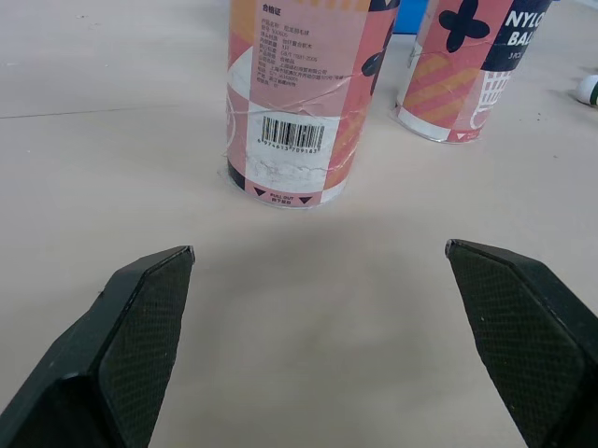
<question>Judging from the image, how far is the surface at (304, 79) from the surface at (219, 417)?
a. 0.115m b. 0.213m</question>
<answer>a.</answer>
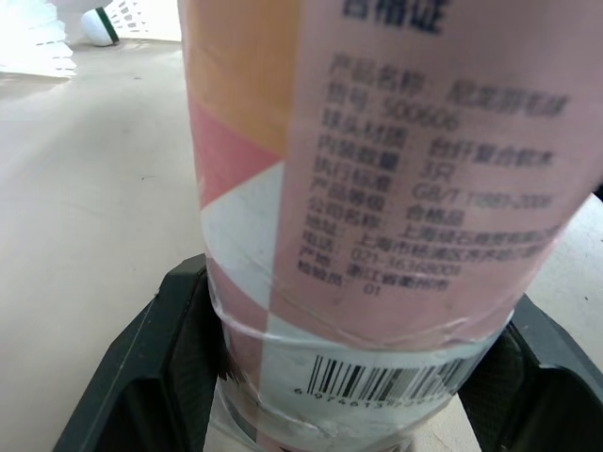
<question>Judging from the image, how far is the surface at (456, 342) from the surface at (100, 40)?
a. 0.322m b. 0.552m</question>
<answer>a.</answer>
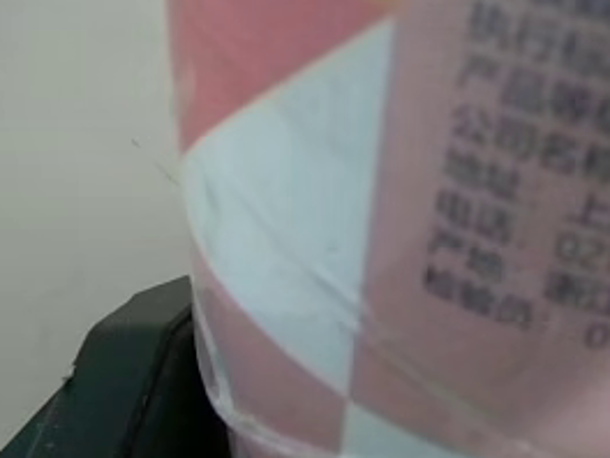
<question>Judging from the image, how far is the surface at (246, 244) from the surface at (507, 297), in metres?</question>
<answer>0.016m.</answer>
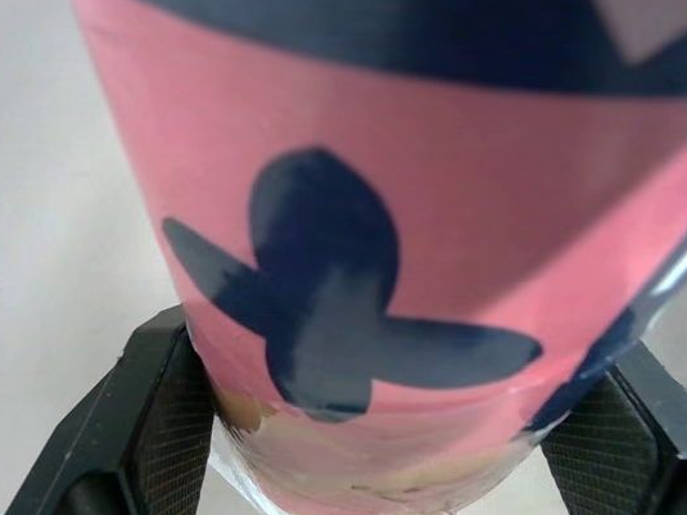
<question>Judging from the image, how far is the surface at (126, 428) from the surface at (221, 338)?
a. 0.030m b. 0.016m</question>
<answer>b.</answer>
